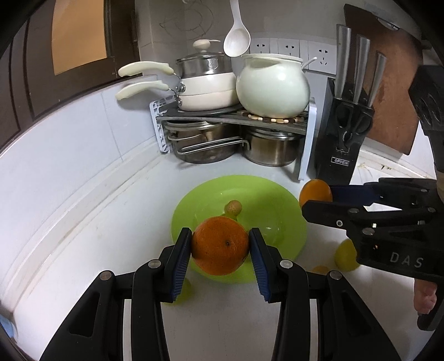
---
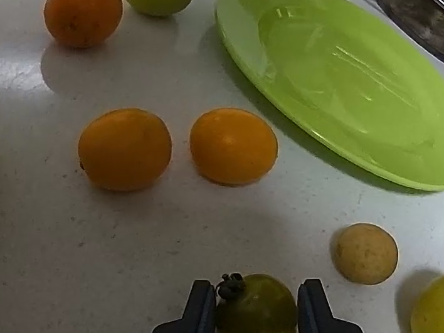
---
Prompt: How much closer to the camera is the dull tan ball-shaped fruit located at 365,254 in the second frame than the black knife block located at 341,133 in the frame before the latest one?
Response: 8 centimeters

